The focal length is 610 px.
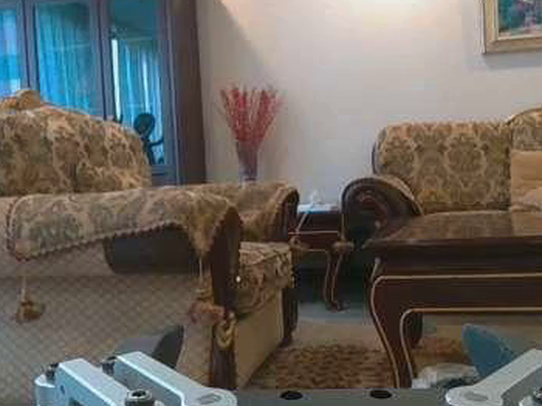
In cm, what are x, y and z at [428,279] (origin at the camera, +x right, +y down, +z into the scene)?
(43.2, 21.1, 165.7)

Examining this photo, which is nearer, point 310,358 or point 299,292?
point 310,358

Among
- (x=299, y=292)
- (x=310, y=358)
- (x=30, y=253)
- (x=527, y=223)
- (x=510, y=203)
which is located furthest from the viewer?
(x=299, y=292)

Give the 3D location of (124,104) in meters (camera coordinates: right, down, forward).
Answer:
(-0.905, -0.611, 3.837)

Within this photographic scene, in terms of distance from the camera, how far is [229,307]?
1.758 metres

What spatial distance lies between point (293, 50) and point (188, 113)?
78.6cm

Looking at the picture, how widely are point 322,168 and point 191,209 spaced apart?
2.396 meters

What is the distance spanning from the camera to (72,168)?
206.9cm

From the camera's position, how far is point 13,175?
1.818 metres

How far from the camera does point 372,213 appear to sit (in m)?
2.911

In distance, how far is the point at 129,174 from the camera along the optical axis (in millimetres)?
2431

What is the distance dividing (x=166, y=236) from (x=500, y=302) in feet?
2.937

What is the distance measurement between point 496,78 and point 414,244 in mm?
2354

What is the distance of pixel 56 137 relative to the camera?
2051 mm

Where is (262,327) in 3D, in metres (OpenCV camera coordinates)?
(-0.026, 0.436, 2.137)

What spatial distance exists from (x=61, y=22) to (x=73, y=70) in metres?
0.314

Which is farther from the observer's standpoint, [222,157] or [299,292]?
[222,157]

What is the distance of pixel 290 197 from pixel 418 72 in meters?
1.673

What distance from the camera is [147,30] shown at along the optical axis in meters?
3.744

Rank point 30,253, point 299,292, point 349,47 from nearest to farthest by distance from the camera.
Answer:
point 30,253 → point 299,292 → point 349,47

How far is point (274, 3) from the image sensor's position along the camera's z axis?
12.879 ft

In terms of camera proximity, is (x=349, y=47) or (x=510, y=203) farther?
(x=349, y=47)

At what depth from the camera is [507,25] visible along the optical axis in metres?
3.569
